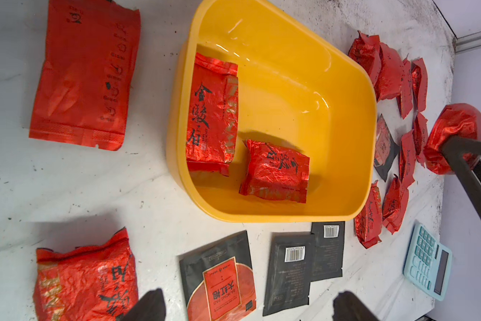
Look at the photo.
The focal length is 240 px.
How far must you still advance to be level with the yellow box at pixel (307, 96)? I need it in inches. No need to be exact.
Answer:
10 in
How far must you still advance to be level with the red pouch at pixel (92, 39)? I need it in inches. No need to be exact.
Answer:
5 in
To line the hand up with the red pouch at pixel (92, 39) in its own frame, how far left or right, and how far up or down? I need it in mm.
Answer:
left: 109 mm and up: 86 mm
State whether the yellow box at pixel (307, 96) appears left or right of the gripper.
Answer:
right
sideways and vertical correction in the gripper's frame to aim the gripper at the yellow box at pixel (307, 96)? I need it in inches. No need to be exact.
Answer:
right: 3 in and up: 1 in
